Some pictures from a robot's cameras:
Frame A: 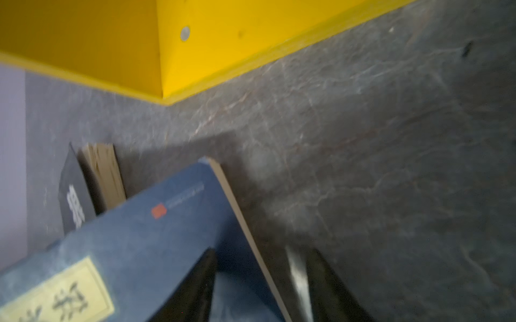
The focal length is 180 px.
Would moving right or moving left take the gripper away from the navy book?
right
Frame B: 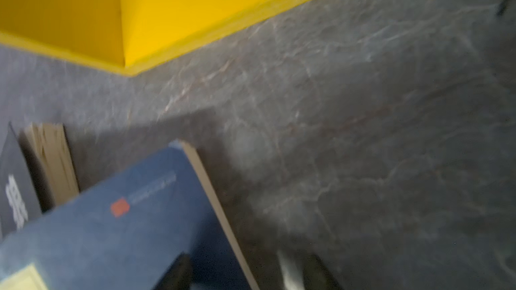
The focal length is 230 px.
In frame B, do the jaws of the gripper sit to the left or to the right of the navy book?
right
